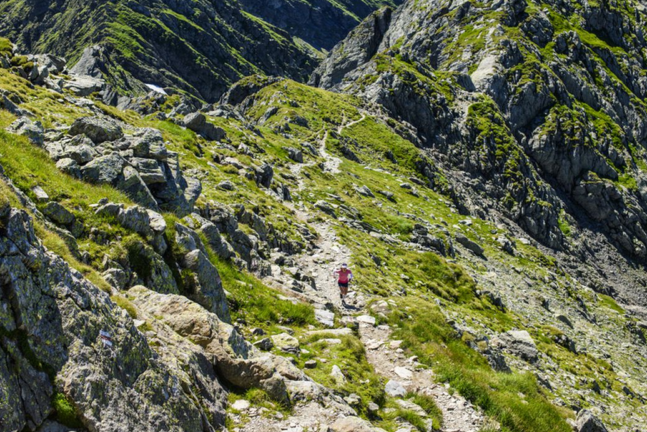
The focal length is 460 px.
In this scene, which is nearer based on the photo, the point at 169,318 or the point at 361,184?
the point at 169,318

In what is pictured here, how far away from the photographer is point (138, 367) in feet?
27.7

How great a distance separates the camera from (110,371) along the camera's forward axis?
311 inches

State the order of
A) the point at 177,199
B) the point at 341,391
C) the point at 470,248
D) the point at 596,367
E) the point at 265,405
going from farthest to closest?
the point at 470,248, the point at 596,367, the point at 177,199, the point at 341,391, the point at 265,405

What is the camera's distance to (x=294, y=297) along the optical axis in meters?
19.9

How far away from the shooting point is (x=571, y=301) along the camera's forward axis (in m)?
53.3

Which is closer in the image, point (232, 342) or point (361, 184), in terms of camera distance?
point (232, 342)

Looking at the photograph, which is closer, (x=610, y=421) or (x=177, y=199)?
(x=177, y=199)

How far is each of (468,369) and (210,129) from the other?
38.9 metres

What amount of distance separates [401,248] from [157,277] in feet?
97.2

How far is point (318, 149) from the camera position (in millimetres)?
77424

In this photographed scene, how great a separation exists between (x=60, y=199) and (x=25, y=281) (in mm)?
6137

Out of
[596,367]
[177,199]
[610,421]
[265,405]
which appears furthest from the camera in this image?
[596,367]

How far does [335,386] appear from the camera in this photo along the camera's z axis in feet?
42.4

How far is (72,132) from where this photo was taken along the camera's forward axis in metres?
18.9

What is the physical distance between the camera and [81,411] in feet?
23.4

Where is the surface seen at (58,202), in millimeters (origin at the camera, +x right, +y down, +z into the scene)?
(-7418, -384, 12492)

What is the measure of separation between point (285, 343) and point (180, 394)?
5972 millimetres

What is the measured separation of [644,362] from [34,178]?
4619 centimetres

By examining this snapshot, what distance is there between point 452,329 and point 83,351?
16.8 meters

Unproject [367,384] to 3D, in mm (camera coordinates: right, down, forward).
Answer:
(1317, 5082, 14003)

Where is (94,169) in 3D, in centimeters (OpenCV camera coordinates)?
(-799, -161, 1562)

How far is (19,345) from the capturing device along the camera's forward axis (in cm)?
698
